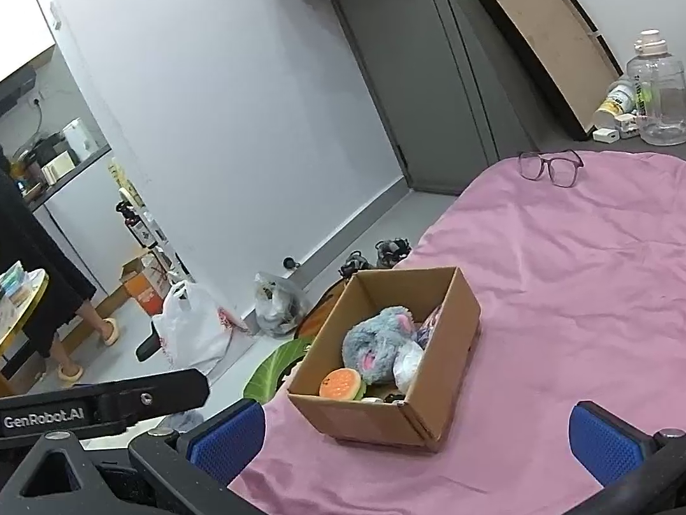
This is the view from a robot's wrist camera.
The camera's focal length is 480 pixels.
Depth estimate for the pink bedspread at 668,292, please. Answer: Close to 52.6 cm.
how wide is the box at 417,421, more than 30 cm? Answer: No.
